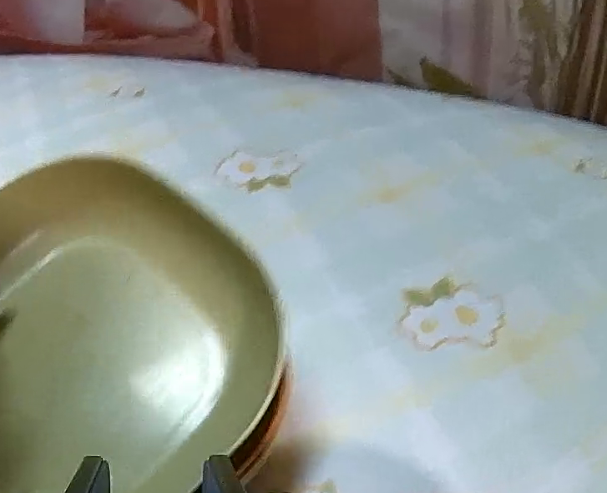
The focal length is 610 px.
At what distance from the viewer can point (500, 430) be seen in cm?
22.0

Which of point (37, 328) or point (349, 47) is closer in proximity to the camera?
point (37, 328)

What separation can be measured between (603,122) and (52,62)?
0.439m

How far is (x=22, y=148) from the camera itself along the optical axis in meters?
0.377

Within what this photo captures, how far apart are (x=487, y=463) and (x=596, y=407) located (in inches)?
2.15

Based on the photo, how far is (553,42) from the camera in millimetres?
404

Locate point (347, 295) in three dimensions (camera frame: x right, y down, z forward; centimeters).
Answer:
(1.9, 2.1, 27.1)

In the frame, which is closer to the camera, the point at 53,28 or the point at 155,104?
the point at 155,104

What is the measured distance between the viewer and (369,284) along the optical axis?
27.5 cm

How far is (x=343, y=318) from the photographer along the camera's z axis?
0.263 m

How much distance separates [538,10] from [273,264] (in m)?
0.275

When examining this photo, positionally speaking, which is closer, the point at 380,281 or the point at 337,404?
the point at 337,404

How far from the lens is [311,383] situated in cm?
23.9

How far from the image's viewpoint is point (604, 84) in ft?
1.330

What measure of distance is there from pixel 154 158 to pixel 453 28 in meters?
0.242

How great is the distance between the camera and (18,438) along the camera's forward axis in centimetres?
18.1

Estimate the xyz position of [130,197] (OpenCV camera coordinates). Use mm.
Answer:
(-69, -20, 245)

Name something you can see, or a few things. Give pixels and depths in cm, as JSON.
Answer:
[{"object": "olive-green rounded-square plastic plate", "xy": [102, 325], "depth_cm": 22.6}]
